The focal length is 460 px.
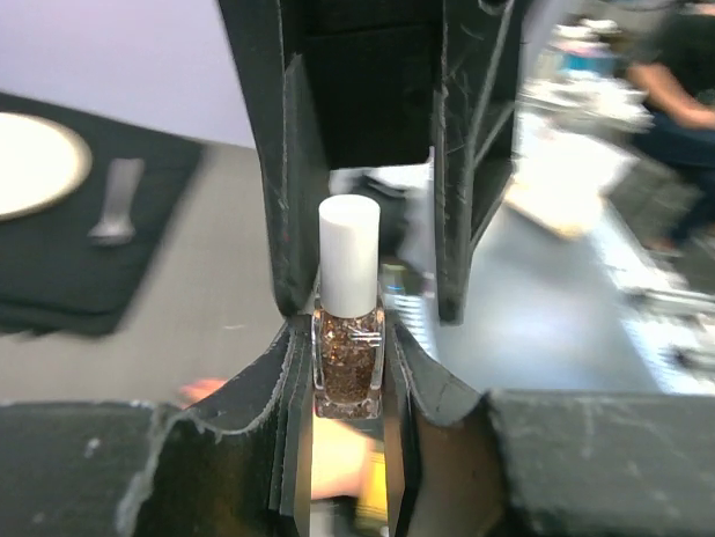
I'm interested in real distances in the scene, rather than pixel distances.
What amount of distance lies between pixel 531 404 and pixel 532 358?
23.06 inches

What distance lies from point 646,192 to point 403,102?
2643mm

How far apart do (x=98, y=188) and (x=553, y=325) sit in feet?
2.048

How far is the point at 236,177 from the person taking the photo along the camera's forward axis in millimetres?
665

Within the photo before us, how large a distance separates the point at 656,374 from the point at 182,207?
675 millimetres

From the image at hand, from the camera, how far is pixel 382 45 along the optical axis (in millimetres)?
146

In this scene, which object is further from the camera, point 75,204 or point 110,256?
point 75,204

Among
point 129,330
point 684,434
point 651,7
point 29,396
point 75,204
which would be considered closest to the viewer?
point 684,434

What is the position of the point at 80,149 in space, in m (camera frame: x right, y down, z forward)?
(-0.367, -0.157, 0.597)

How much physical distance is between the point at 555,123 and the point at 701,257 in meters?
2.039

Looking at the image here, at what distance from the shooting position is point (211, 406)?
0.075 m

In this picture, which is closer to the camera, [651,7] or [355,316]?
[355,316]

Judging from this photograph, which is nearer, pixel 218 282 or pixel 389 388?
pixel 389 388

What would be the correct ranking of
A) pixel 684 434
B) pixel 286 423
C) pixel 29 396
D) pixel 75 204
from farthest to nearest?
pixel 75 204, pixel 29 396, pixel 286 423, pixel 684 434

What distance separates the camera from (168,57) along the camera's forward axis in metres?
0.653

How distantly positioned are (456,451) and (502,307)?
0.608 metres

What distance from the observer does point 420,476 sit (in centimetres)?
6.6

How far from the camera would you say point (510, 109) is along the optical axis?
0.481 ft

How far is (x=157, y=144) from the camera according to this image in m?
0.656

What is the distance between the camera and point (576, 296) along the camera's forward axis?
0.684m

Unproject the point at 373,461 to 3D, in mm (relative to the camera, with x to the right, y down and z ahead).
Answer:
(13, 161, 378)

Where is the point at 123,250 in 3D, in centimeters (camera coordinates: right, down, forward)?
(-26.3, -2.0, 50.7)

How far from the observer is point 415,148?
171mm
